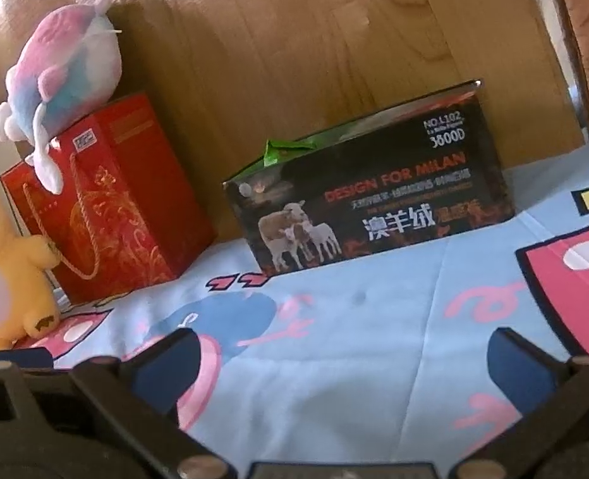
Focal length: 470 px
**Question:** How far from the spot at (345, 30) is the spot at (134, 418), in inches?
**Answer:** 16.1

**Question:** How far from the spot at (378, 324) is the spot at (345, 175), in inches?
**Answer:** 4.4

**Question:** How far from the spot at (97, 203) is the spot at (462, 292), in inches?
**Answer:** 15.6

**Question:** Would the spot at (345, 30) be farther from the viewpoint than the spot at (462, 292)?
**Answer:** yes

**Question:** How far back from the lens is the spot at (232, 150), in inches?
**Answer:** 20.6

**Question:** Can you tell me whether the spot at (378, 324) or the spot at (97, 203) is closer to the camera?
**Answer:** spot at (378, 324)

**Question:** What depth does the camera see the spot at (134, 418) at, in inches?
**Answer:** 2.8

